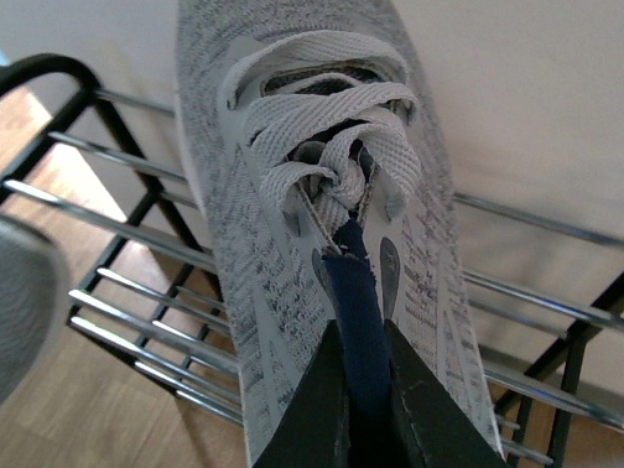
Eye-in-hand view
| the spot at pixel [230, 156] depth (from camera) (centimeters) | 11.8 |
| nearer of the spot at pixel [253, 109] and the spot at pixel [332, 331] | spot at pixel [332, 331] |
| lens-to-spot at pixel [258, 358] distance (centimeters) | 10.7 |
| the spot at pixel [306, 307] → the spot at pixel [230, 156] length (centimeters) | 4.3 |
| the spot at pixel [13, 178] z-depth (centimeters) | 35.3 |
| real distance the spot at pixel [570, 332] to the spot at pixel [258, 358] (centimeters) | 38.6 |
